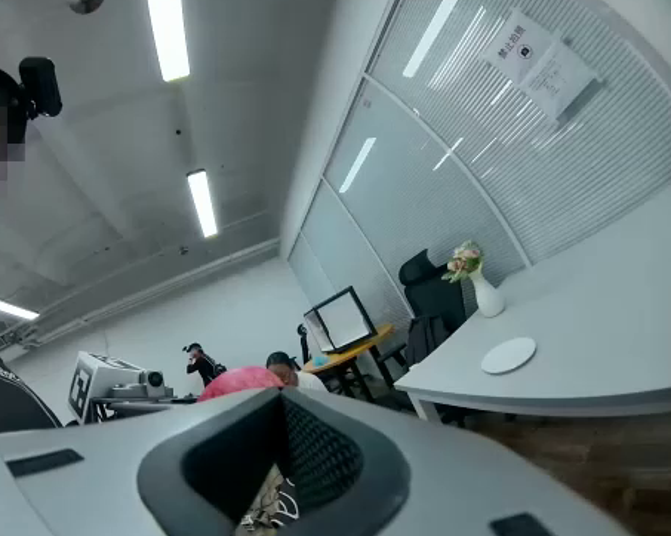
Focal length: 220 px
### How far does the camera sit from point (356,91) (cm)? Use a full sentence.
Point (356,91) sits 154.5 centimeters from the camera.

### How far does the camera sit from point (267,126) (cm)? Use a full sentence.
Point (267,126) sits 279.0 centimeters from the camera.

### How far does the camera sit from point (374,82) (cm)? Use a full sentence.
Point (374,82) sits 141.6 centimeters from the camera.

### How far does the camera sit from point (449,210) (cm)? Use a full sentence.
Point (449,210) sits 145.0 centimeters from the camera.

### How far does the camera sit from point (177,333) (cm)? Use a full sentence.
Point (177,333) sits 317.2 centimeters from the camera.

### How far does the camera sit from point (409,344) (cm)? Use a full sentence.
Point (409,344) sits 148.7 centimeters from the camera.

